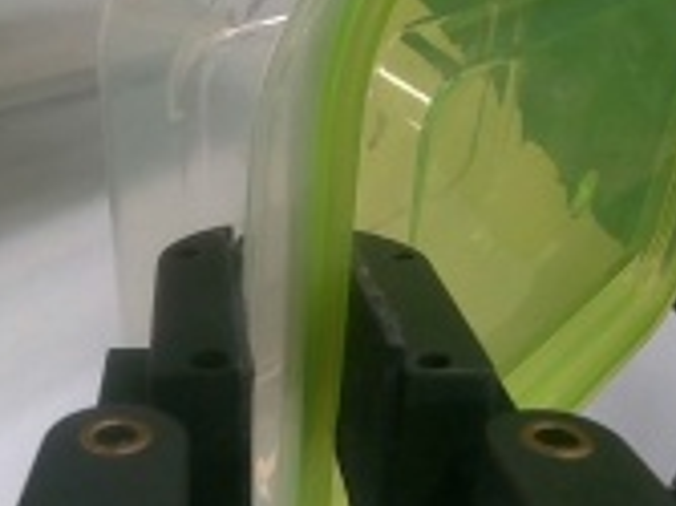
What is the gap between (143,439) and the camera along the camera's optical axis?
2.88 inches

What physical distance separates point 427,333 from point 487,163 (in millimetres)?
97

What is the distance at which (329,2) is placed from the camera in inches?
3.70

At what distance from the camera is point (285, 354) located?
0.101 metres

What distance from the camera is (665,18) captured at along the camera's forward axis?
0.192m

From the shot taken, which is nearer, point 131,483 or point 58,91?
point 131,483

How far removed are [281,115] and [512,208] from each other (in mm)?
104

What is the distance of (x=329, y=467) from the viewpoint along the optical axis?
10.9 cm

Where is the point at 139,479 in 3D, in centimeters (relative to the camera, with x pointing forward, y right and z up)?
(6.7, -1.6, -1.8)

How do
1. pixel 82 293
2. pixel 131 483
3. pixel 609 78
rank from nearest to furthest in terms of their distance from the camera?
pixel 131 483 < pixel 609 78 < pixel 82 293

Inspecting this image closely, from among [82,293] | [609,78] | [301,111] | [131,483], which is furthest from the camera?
[82,293]

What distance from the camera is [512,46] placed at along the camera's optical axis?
173 millimetres

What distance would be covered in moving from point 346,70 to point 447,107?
3.04 inches

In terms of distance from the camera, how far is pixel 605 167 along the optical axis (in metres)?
0.204

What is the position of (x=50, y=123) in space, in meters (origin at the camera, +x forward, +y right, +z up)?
(0.334, -0.111, 0.050)

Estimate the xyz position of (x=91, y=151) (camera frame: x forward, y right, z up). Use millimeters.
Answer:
(339, -97, 40)

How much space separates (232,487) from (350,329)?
0.027m

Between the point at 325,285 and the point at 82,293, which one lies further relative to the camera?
the point at 82,293

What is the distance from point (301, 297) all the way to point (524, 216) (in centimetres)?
10.5

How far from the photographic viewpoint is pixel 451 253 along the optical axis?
18.3 cm

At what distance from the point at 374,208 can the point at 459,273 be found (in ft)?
0.107

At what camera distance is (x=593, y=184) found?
204 mm
